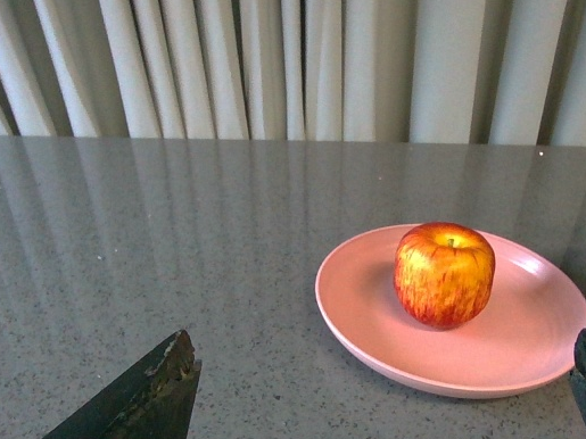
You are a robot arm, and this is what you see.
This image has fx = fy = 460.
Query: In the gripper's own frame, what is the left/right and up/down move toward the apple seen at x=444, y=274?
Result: Shift 6.2 cm to the right and 9.6 cm down.
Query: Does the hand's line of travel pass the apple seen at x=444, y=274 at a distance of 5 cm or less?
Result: nope
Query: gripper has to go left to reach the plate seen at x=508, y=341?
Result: nope
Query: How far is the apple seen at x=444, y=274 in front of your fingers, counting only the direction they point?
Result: About 16.5 cm along the axis.
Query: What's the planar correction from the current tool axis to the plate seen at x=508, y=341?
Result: Aligning the claw with the plate seen at x=508, y=341 in the tool frame takes 11.2 cm to the right and 15.1 cm down.
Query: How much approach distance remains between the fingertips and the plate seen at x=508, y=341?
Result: Roughly 16.2 cm.
